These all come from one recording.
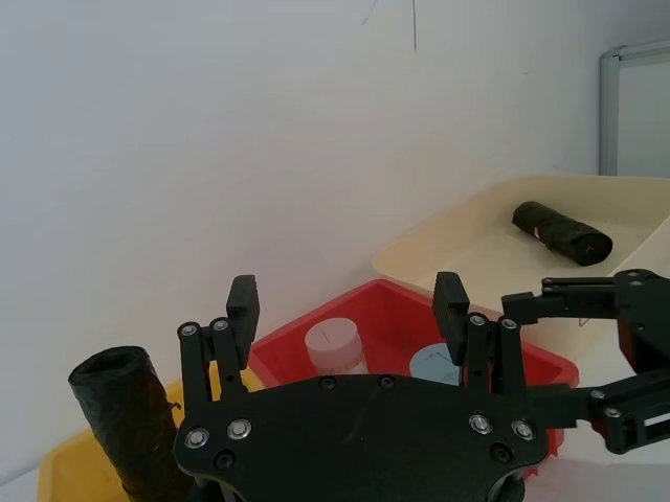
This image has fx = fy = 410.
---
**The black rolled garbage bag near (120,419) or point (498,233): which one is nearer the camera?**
black rolled garbage bag near (120,419)

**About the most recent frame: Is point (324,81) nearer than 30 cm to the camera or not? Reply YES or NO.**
NO

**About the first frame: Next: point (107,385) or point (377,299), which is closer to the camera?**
point (107,385)

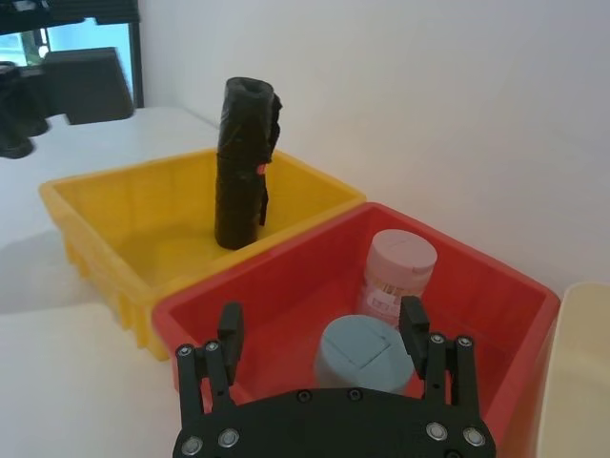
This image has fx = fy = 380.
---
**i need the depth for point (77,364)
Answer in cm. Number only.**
25.5

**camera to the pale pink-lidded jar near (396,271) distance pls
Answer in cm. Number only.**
27.0

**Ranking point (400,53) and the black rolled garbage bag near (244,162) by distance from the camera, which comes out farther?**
point (400,53)

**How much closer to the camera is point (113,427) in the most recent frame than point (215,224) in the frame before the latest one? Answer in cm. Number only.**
22.0

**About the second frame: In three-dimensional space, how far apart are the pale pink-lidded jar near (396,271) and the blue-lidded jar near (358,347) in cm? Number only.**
9.1

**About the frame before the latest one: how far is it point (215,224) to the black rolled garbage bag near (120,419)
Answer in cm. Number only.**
23.1

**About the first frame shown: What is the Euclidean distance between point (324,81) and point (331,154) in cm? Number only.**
8.2

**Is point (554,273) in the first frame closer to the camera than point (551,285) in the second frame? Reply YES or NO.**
NO

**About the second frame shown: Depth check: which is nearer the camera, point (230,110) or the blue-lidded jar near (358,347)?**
blue-lidded jar near (358,347)

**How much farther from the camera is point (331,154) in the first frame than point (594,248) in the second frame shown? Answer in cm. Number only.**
16.6

